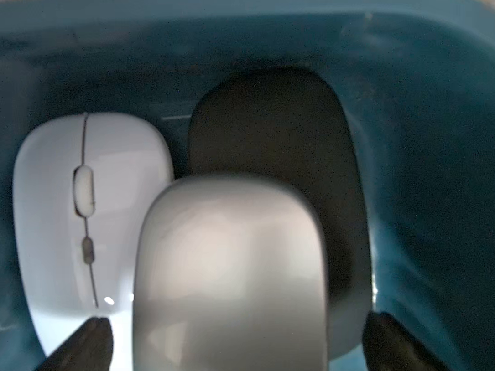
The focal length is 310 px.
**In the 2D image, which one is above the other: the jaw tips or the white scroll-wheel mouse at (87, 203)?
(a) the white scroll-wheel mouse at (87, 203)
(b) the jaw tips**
a

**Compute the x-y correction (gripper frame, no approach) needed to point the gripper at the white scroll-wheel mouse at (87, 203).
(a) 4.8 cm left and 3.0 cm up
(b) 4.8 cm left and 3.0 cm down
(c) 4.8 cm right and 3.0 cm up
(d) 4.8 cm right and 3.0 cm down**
a

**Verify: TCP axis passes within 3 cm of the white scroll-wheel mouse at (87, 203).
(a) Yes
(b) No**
b

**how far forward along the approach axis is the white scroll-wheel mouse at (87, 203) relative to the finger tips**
1.7 cm

